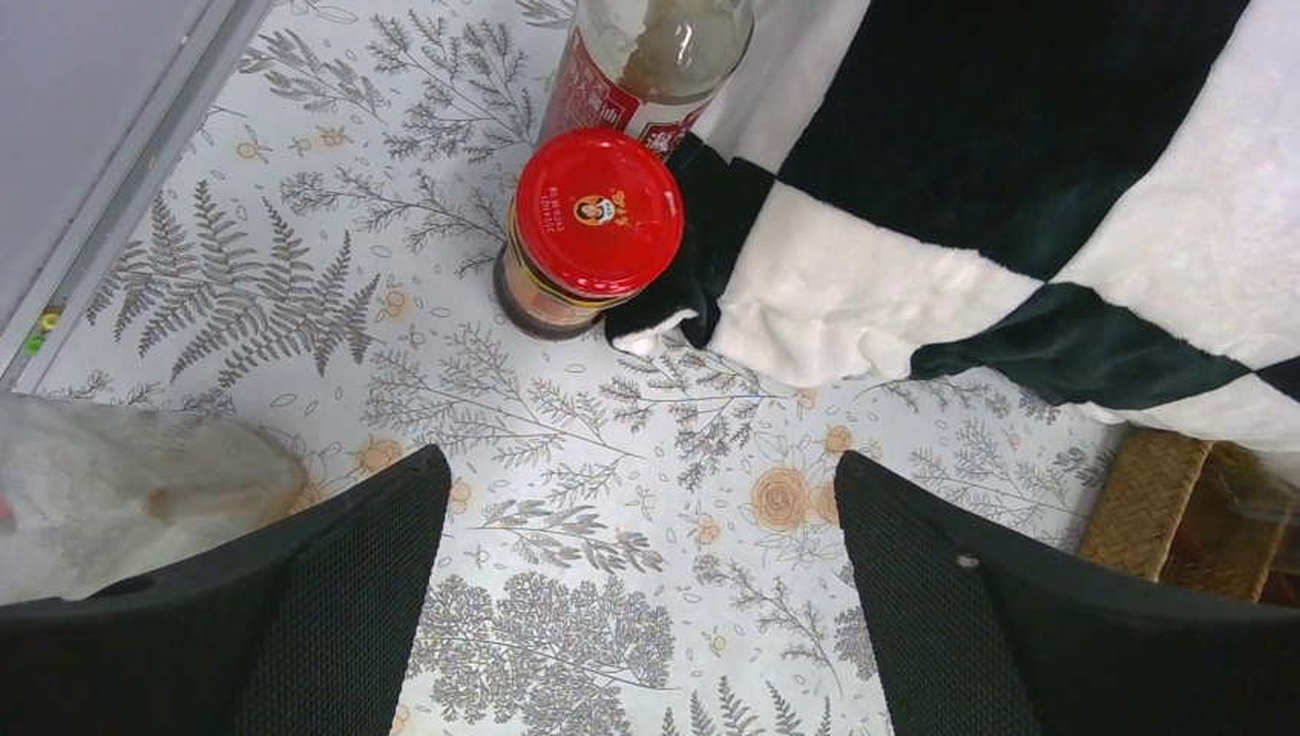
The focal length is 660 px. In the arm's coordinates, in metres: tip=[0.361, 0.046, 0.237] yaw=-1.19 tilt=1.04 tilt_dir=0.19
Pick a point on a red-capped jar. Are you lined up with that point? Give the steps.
Red-capped jar: at (598, 221)
Going straight down, the gripper lands at: (522, 460)
Gap right in the image: about 0.010 m
Gap up in the image: about 0.089 m
Image right, in the arm's axes = (cos(yaw), sin(yaw)) = (cos(-1.19), sin(-1.19)) = (0.372, -0.928)
Image up, in the arm's axes = (-sin(yaw), cos(yaw)) = (0.928, 0.372)
Move = gap right * image right + gap up * image up = 0.010 * (0.372, -0.928) + 0.089 * (0.928, 0.372) = (0.086, 0.024) m
Goal = tip + move = (0.361, 0.046) + (0.086, 0.024) = (0.447, 0.070) m
Length of the move = sqrt(0.086^2 + 0.024^2) = 0.089 m
Lined up (within 0.02 m)? 0.089 >= 0.02, so no
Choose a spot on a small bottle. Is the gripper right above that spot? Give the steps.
Small bottle: at (656, 49)
Going straight down, the gripper lands at: (522, 460)
Gap right in the image: about 0.022 m
Gap up in the image: about 0.141 m
Image right, in the arm's axes = (cos(yaw), sin(yaw)) = (cos(-1.19), sin(-1.19)) = (0.372, -0.928)
Image up, in the arm's axes = (-sin(yaw), cos(yaw)) = (0.928, 0.372)
Move = gap right * image right + gap up * image up = 0.022 * (0.372, -0.928) + 0.141 * (0.928, 0.372) = (0.139, 0.032) m
Goal = tip + move = (0.361, 0.046) + (0.139, 0.032) = (0.500, 0.078) m
Length of the move = sqrt(0.139^2 + 0.032^2) = 0.143 m
Lined up (within 0.02 m)? 0.143 >= 0.02, so no
